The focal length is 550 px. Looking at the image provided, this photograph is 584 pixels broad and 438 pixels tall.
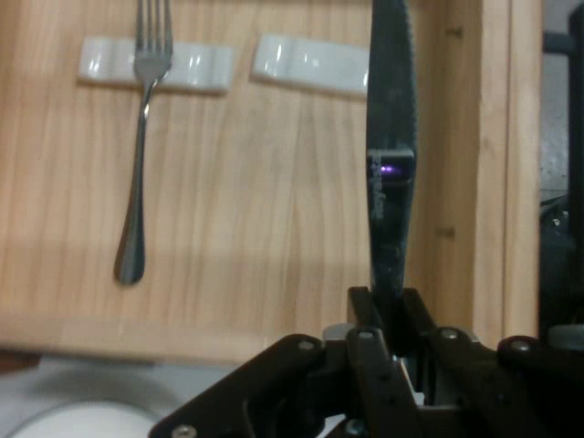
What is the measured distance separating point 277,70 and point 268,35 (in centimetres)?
3.0

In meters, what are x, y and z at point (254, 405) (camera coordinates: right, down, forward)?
(-0.008, 0.038, 0.112)

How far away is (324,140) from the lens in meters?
0.417

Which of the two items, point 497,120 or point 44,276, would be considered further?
point 44,276

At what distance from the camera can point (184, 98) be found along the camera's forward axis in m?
0.426

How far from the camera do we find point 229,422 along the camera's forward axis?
0.102 metres

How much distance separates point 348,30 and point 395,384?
1.208ft

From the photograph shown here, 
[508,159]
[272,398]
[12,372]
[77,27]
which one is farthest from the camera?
[77,27]

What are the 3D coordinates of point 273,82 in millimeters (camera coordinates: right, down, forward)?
(-15, -104, 424)

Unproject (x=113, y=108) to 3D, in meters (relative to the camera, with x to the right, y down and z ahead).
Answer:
(-0.137, -0.085, 0.426)

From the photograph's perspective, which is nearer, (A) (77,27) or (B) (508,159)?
(B) (508,159)

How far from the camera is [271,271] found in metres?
0.403

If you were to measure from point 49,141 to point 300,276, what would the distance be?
217 millimetres

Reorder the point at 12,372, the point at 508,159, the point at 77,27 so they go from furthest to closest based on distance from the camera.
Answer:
the point at 77,27, the point at 12,372, the point at 508,159

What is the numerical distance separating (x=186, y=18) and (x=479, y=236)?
0.277 m

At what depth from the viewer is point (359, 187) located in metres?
0.411

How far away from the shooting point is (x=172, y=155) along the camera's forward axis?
419 mm

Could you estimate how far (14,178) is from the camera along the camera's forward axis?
41.9 cm

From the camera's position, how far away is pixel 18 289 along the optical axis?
0.406 m

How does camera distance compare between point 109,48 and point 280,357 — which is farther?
point 109,48

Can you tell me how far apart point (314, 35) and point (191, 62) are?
0.097m

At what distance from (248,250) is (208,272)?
33 millimetres

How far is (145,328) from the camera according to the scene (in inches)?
13.69
